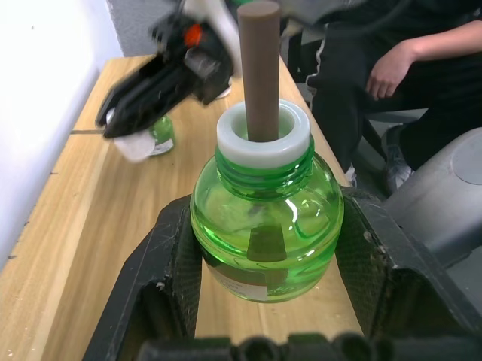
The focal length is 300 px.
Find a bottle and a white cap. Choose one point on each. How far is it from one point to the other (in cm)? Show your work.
Bottle: pixel (266, 199), depth ≈ 6.9 cm
White cap: pixel (282, 152), depth ≈ 6.2 cm
Difference in the image plane ≈ 1.1 cm
Depth difference = 6.9 − 6.2 = 0.7 cm
Straight-line distance = √(difference in the image plane² + depth difference²) = √(1.1² + 0.7²) = 1.3 cm
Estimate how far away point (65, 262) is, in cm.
22.3
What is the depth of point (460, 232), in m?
0.301
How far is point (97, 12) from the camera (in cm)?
52.7
